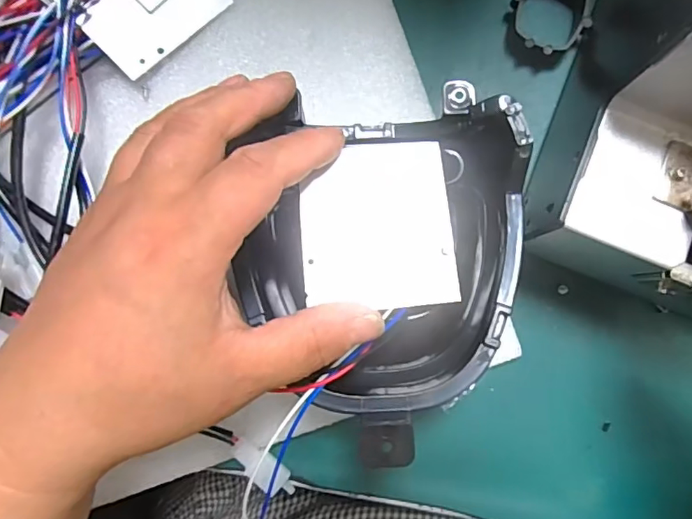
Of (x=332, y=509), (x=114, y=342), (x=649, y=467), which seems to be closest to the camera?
(x=114, y=342)

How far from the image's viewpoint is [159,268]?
172 mm

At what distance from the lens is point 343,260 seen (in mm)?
214

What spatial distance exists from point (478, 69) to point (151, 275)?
20.4cm

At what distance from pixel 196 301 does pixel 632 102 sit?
175 mm

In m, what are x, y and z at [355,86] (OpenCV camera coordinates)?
(0.006, -0.092, 0.273)

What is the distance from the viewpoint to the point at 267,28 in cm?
28.0

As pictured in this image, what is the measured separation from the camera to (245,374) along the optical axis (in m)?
0.19

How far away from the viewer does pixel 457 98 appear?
230 millimetres

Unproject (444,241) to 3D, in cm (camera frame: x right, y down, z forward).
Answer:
(4.1, -0.8, 21.4)

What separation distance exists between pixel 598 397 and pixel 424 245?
13.5 cm

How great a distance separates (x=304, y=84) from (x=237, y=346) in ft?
0.50

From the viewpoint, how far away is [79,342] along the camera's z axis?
0.17 meters

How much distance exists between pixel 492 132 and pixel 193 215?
5.06 inches

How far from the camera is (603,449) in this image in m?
0.27

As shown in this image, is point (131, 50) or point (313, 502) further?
point (313, 502)

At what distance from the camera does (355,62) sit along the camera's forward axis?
0.903 ft

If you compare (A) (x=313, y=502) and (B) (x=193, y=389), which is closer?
(B) (x=193, y=389)

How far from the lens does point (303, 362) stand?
0.630 ft

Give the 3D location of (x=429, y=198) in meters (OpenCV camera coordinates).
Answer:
(0.035, -0.026, 0.218)

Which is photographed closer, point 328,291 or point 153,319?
point 153,319

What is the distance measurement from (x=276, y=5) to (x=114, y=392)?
0.21 m

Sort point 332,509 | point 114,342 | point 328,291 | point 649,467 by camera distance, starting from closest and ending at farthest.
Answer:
point 114,342
point 328,291
point 649,467
point 332,509
